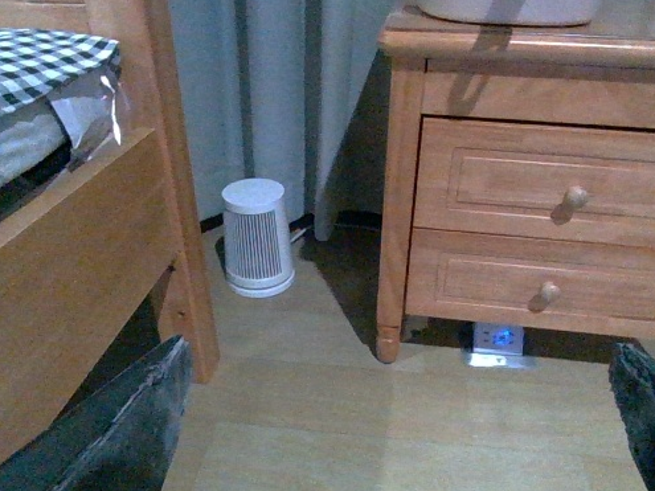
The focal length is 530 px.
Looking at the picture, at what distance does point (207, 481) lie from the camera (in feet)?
2.208

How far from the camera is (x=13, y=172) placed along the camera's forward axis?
41.9 centimetres

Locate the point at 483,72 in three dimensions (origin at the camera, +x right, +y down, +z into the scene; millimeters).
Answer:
(171, -190, 570)

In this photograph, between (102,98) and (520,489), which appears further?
(520,489)

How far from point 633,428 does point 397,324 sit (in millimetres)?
692

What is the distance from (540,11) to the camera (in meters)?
0.566

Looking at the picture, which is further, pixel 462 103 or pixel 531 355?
pixel 531 355

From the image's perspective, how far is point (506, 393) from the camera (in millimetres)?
773

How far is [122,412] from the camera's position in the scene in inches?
3.06

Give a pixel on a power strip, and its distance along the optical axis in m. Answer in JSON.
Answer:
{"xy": [499, 340], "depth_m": 0.839}

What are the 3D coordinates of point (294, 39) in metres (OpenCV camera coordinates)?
(-0.055, -0.345, 0.887)

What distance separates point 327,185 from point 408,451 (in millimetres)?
510

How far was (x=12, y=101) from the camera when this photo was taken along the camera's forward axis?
1.331ft

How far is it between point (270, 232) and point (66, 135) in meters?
0.488

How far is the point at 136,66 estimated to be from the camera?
53.5 cm

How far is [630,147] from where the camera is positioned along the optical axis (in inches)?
23.00

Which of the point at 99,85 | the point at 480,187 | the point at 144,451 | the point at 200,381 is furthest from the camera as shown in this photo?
the point at 200,381

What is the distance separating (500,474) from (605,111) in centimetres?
46.2
